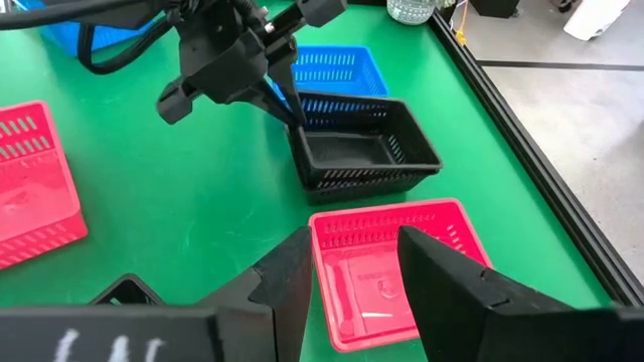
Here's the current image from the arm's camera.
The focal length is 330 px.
Query: Would 20 cm of travel straight ahead put the fingertips short of the black basket located at [365, 156]? Return a boolean.
Result: True
Query: What horizontal direction, left or right, takes the red basket located at [38, 234] to the black basket located at [365, 156] in this picture?
Result: Right.
Query: As seen in the frame, should the red basket located at [38, 234] be carried up or down to reach the black basket located at [365, 156]?
Result: Up.
